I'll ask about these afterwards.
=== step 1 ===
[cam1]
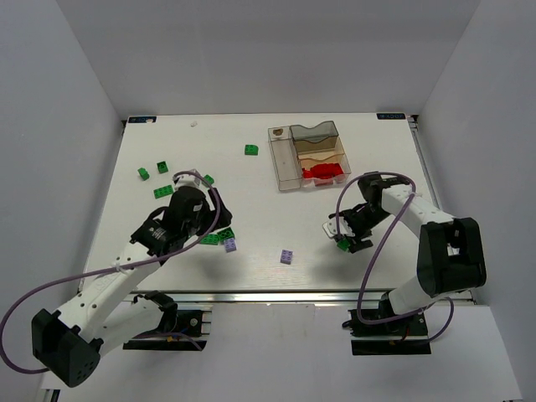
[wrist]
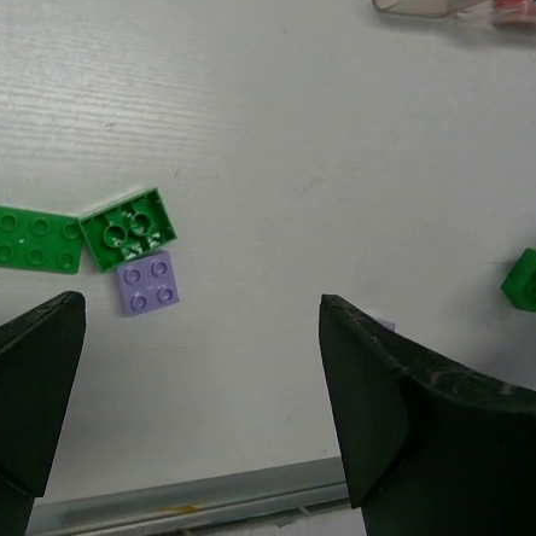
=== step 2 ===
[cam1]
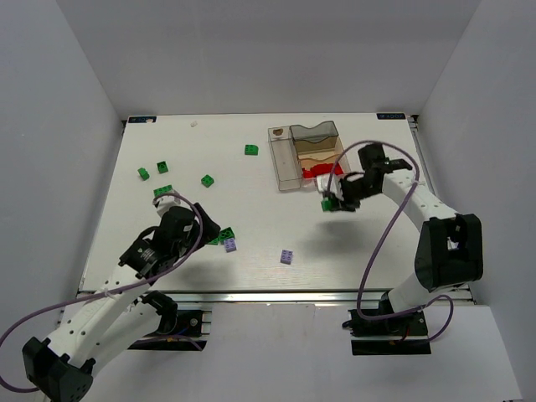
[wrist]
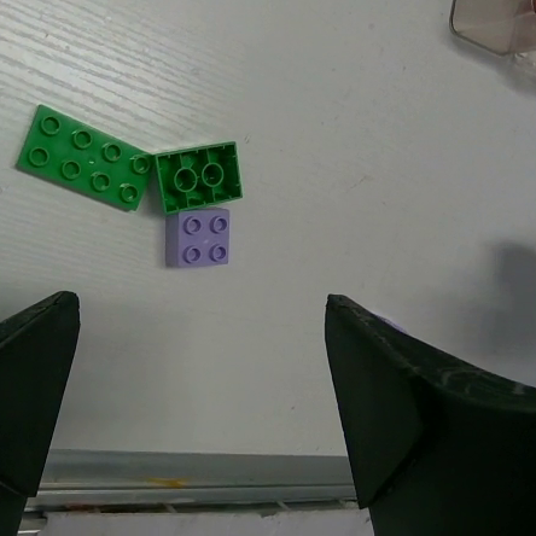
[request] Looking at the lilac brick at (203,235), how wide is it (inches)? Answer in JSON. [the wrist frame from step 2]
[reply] {"estimate_in": 1.4}
